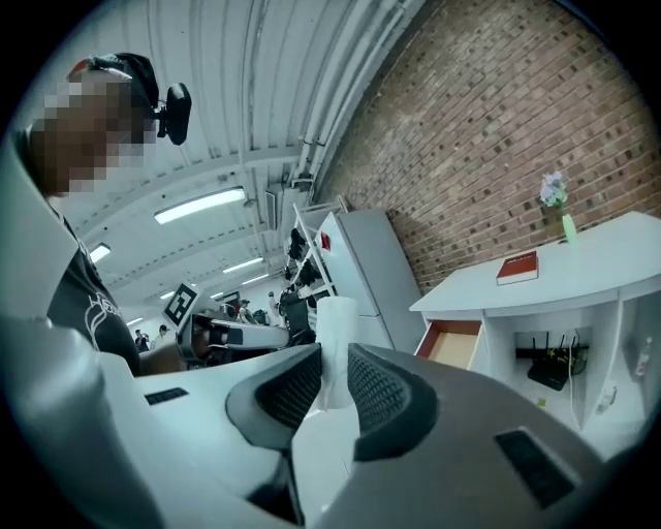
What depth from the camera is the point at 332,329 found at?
0.11 meters

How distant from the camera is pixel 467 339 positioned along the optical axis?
61.4 cm

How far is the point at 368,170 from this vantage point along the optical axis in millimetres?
1561

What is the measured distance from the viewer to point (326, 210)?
1.99 meters

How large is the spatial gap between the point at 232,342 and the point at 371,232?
1.32m

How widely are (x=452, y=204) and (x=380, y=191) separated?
77.2 centimetres

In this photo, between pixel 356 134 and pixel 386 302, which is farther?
pixel 356 134

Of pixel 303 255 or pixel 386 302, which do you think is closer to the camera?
pixel 386 302

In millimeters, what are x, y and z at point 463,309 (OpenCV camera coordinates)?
(571, 189, 536)

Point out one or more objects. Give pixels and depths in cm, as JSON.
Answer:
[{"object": "drawer", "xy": [451, 344], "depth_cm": 66.9}, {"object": "white roll", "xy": [334, 341], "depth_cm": 10.5}]

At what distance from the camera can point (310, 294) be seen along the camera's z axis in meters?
2.54

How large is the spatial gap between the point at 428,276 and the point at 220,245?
412.2 cm

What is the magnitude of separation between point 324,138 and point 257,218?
2.48 metres

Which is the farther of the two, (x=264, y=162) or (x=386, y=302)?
(x=264, y=162)

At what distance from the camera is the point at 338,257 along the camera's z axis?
1.38 meters

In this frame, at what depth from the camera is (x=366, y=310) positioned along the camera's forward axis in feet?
4.05

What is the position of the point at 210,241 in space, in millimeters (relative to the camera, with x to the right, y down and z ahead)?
(-2859, -577, 3158)

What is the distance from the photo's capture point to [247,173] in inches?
81.19
